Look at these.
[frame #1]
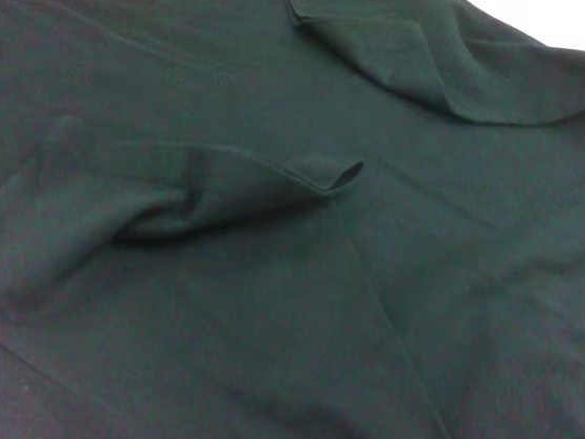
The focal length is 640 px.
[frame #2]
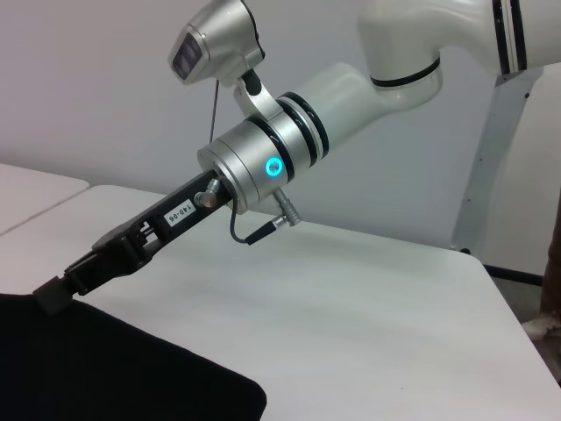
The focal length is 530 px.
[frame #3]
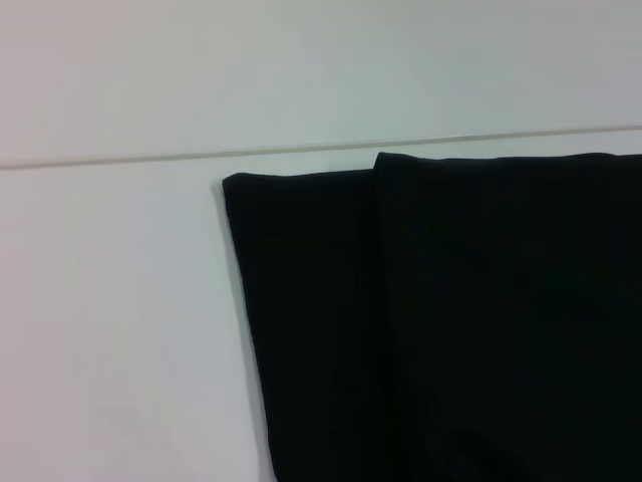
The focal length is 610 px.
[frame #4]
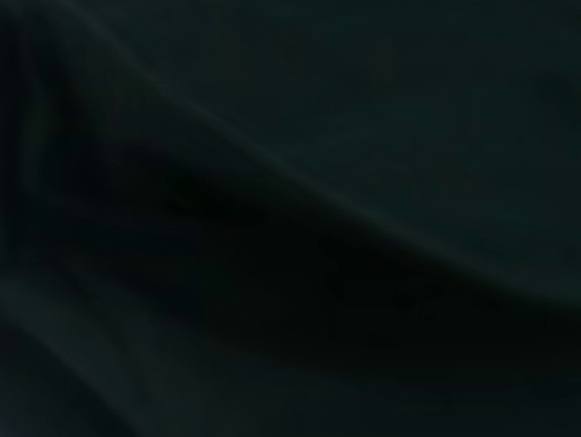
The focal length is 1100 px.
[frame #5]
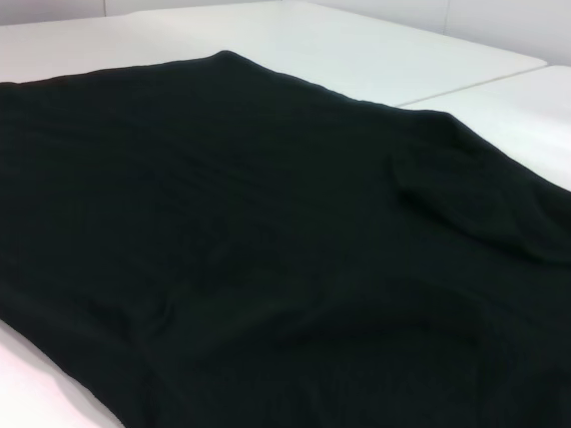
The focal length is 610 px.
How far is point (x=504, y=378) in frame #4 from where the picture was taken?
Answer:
approximately 25.6 cm
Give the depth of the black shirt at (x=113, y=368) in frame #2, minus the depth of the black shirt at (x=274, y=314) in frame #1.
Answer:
13.6 cm
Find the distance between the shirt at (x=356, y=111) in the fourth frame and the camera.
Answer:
approximately 32.9 cm
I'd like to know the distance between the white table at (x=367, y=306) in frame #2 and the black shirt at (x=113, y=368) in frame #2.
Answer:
approximately 28.9 cm
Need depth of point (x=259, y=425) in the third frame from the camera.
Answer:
approximately 22.8 cm
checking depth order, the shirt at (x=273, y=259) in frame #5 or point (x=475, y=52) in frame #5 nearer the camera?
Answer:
the shirt at (x=273, y=259) in frame #5
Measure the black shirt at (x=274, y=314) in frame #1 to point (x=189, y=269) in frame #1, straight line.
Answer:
approximately 4.0 cm
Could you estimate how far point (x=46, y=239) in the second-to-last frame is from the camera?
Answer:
approximately 28.2 cm
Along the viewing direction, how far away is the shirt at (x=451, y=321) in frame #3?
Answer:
approximately 27.1 cm
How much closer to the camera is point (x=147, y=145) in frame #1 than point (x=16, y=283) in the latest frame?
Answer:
5.3 cm
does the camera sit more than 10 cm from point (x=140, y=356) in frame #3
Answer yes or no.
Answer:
yes
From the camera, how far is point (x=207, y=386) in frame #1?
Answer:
approximately 22.8 cm
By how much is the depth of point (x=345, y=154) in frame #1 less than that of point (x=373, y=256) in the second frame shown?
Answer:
39.1 cm
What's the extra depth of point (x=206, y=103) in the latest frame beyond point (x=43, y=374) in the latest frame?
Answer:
approximately 36.3 cm
